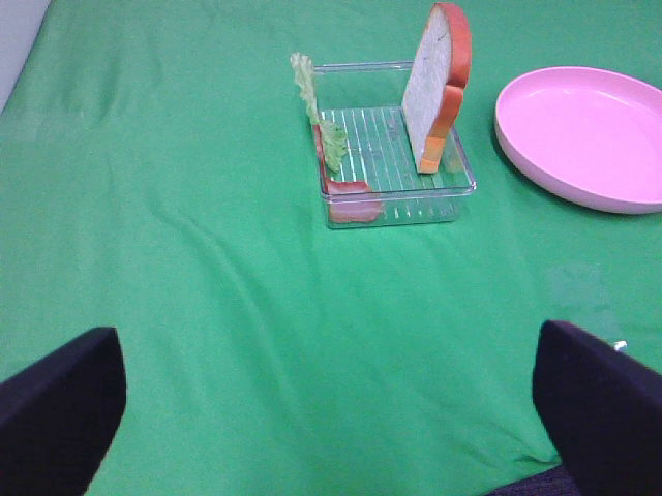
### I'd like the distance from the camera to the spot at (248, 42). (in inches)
About 25.8 inches

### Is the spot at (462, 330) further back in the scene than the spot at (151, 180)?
No

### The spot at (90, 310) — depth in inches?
About 15.9 inches

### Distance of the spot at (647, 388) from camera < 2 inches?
No

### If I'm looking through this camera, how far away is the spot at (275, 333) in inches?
About 15.5 inches

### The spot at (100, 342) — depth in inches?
About 4.2 inches

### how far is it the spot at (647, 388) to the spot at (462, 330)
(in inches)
About 12.7 inches

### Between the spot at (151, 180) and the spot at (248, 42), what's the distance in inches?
About 10.2 inches

